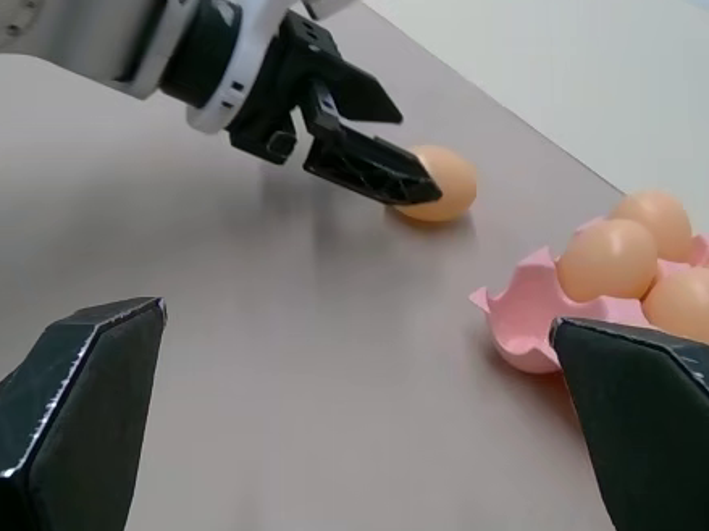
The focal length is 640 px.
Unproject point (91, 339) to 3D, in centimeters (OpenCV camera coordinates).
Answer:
(-3.0, 0.9, 7.1)

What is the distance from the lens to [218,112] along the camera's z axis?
282 mm

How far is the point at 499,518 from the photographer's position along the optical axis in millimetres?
219

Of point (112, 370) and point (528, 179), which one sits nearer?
point (112, 370)

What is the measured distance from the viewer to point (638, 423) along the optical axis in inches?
3.23

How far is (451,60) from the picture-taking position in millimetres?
505

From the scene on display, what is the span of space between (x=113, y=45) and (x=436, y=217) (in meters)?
0.17

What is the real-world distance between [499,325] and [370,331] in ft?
0.18

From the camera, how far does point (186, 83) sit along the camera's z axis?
276 millimetres

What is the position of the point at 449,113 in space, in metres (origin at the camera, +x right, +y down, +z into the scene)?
(0.064, -0.102, 0.439)

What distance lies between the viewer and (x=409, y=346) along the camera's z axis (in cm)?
27.4

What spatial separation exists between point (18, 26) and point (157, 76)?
5.7cm

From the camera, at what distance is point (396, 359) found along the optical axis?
26.7 centimetres

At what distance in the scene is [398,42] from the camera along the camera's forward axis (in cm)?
51.8

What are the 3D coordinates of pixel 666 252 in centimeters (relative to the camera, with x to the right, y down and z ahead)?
(14.1, -0.6, 29.8)

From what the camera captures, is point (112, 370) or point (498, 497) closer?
point (112, 370)

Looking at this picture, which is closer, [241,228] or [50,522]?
[50,522]

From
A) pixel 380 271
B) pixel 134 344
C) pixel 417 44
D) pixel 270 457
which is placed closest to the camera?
pixel 134 344

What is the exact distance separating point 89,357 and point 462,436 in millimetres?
195

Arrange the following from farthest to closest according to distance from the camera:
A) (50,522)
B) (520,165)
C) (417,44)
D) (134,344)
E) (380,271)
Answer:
(417,44) > (520,165) > (380,271) > (134,344) > (50,522)

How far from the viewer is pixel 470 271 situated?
317 millimetres

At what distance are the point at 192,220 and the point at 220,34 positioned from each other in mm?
91

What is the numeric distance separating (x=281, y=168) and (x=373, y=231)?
2.76 inches
